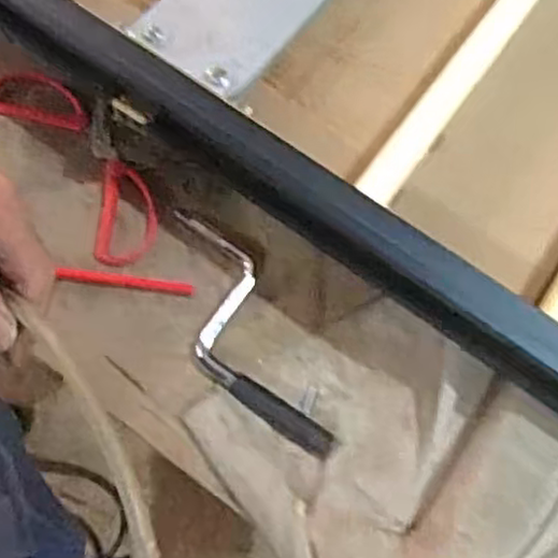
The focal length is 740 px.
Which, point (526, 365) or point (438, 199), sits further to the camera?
point (438, 199)

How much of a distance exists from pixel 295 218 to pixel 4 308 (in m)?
0.234

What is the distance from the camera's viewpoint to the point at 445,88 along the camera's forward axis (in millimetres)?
577

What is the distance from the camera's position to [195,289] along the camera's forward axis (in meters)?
0.621

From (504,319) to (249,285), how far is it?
22.1 centimetres

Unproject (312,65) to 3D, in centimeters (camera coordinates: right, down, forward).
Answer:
(2.8, -18.3, 61.2)

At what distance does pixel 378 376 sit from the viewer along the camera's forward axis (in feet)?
1.951

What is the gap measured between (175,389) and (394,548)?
0.197 metres

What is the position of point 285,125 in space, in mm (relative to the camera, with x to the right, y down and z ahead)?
(5, -126, 590)

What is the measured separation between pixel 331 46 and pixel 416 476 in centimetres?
35.4

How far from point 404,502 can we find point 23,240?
331 mm

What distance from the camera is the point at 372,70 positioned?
0.613 meters

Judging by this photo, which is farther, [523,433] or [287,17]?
[287,17]

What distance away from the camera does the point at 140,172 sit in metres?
0.664

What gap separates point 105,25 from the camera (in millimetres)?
559

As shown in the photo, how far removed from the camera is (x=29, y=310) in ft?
1.198

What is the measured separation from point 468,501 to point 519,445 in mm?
54

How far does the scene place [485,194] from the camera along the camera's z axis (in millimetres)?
586

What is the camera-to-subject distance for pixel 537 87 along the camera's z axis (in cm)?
62.1

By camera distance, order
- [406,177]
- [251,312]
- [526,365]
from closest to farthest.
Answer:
1. [526,365]
2. [406,177]
3. [251,312]

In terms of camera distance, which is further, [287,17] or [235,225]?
[235,225]

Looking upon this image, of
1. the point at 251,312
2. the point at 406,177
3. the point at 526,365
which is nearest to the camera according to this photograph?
the point at 526,365

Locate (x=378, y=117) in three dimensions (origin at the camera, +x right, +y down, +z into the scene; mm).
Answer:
(83, -134, 596)
